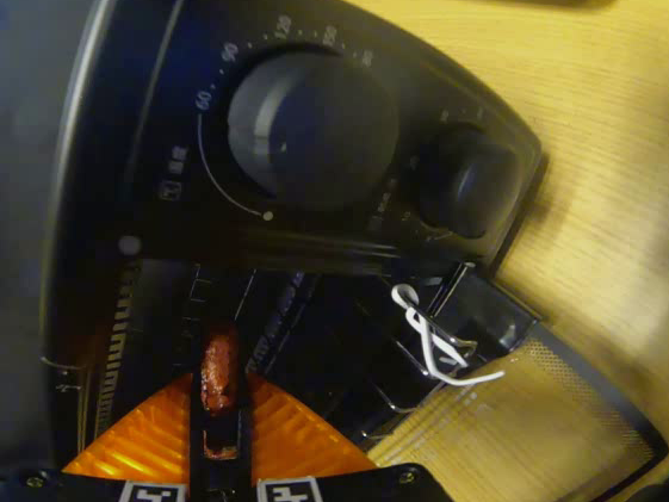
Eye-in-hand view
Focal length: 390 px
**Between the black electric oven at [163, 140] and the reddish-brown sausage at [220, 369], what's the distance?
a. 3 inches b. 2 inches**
a

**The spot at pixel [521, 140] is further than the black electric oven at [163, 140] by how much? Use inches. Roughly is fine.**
3 inches

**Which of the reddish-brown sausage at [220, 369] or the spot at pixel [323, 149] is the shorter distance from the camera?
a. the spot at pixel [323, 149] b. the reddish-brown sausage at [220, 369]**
a

